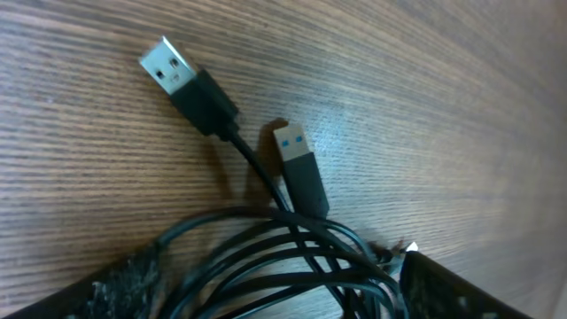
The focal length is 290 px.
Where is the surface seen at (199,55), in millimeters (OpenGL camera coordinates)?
(-27, 34, -93)

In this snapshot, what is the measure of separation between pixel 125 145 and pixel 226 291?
2.42 inches

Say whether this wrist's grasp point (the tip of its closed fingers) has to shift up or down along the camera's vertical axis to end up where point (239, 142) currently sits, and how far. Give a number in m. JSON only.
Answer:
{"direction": "up", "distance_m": 0.040}

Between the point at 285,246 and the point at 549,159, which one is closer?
the point at 285,246

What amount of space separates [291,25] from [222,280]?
0.10 m

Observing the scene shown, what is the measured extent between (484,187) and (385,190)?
14.1cm

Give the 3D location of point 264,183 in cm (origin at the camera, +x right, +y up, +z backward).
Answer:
(-0.8, -1.0, -11.9)

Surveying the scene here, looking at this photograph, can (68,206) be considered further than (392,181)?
No

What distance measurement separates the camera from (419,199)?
0.19 m

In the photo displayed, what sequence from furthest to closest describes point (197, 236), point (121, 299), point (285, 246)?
point (285, 246)
point (197, 236)
point (121, 299)

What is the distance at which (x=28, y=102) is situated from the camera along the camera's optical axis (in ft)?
0.24

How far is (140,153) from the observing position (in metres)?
0.09

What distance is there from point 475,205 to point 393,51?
181mm

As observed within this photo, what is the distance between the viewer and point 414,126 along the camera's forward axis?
169mm

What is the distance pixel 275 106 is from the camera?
0.11 m

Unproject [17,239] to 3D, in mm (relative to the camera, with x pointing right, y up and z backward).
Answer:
(-73, -22, -78)

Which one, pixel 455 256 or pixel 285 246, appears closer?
pixel 285 246

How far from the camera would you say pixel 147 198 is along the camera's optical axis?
0.311 feet

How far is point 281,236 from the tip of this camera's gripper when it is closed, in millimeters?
25

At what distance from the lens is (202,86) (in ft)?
0.28

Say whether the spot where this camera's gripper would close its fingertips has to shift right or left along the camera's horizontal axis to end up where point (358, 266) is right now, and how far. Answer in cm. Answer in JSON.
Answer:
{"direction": "right", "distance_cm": 3.0}

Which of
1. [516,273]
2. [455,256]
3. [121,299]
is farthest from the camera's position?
[516,273]

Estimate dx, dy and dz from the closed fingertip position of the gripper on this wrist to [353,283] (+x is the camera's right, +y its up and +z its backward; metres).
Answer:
(0.026, -0.011, -0.009)

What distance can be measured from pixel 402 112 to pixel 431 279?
105 millimetres

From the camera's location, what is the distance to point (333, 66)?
4.92 inches

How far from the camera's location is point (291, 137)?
0.11 m
